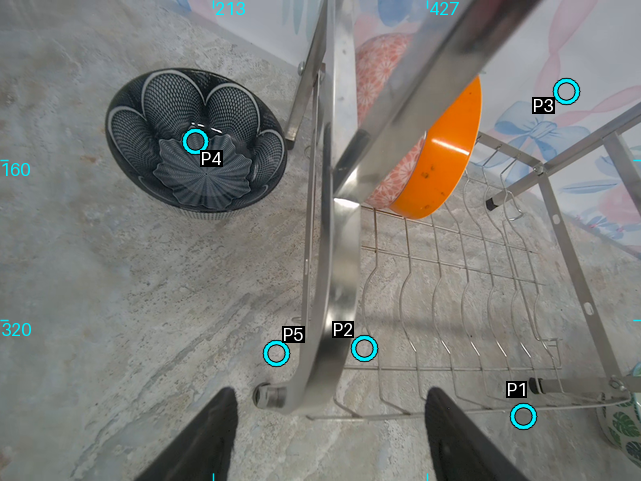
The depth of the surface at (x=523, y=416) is 275 mm.
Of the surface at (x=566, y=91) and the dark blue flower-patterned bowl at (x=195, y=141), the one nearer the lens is the dark blue flower-patterned bowl at (x=195, y=141).
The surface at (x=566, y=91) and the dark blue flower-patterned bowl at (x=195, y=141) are 459 mm apart.
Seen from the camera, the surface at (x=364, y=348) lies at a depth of 241 mm.
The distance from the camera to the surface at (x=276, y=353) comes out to 214 mm.
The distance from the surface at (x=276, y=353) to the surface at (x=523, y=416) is 278 mm.
